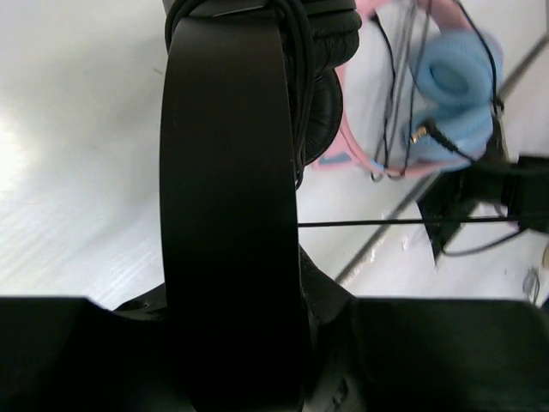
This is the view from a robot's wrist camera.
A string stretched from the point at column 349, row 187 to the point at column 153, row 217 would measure 0.20 m.
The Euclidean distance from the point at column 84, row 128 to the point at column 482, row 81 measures 0.35 m.
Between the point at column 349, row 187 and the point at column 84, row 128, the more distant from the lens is the point at column 349, row 187.
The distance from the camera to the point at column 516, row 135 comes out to 0.54 m.
